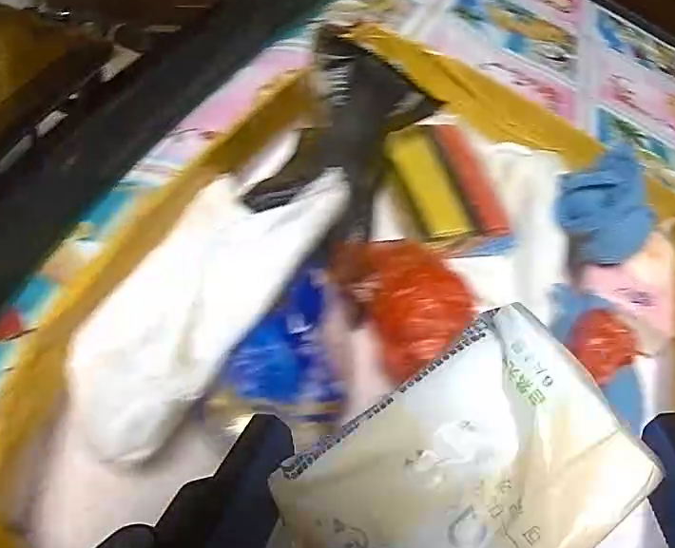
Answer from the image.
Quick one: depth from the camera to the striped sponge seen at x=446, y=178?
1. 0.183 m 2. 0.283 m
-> 2.
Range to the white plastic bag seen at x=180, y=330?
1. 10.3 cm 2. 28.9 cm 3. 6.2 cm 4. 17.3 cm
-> 4.
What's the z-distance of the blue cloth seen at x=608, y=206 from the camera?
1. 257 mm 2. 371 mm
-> 1.
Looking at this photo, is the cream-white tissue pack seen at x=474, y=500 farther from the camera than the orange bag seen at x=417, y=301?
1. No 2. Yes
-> 1.
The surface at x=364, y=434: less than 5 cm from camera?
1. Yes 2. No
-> 2.
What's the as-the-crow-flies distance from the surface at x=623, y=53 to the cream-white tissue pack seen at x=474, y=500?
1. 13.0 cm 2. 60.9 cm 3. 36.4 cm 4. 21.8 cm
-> 2.
